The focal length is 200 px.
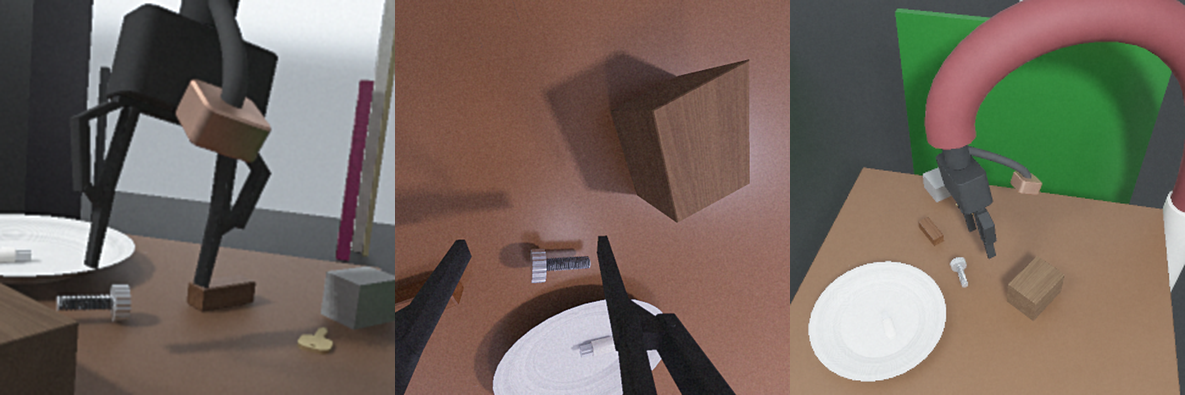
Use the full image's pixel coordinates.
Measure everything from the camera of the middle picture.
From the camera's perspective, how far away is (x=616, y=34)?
13.8 centimetres

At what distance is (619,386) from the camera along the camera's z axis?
0.989 feet

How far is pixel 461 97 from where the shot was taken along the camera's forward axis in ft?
0.39

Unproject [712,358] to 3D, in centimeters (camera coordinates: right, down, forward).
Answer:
(22.4, 30.5, 40.8)

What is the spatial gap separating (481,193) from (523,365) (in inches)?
8.72

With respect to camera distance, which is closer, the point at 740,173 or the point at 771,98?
the point at 740,173

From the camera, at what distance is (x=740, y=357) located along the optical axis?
0.45m

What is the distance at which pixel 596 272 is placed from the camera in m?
0.22

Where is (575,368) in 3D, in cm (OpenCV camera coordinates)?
(-2.5, 23.8, 27.4)

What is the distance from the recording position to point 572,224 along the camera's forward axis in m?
0.18

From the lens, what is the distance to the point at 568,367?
26.7cm

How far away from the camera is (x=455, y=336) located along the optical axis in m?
0.19

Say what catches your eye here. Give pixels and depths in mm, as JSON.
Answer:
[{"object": "bolt", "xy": [553, 264], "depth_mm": 173}, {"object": "plug", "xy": [597, 347], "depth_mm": 251}, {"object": "block", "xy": [689, 139], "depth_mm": 125}, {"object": "plate", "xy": [560, 359], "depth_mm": 255}]

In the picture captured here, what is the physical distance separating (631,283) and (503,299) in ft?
0.48

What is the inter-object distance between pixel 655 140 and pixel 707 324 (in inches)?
14.14

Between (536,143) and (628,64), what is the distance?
88 mm

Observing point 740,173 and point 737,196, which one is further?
point 737,196

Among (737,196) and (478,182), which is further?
(737,196)
